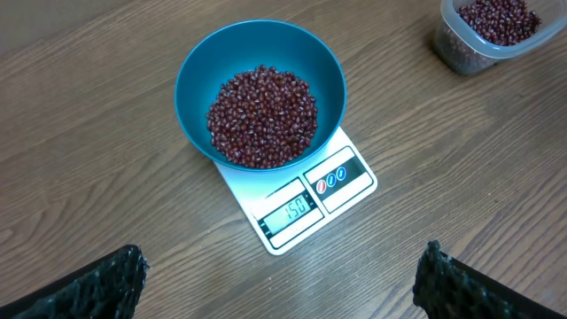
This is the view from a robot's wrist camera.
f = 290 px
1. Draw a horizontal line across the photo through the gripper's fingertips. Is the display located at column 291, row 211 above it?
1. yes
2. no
1. yes
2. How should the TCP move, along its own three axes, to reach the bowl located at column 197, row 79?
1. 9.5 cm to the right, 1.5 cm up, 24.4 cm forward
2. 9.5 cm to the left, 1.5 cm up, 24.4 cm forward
2. 9.5 cm to the left, 1.5 cm up, 24.4 cm forward
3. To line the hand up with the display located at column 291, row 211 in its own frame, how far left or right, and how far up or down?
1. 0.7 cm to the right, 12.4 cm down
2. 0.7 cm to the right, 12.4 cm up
1. 0.7 cm to the right, 12.4 cm down
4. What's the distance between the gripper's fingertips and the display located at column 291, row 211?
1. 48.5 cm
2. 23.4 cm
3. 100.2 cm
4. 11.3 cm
2. 23.4 cm
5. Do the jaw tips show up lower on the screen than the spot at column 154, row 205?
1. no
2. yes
2. yes
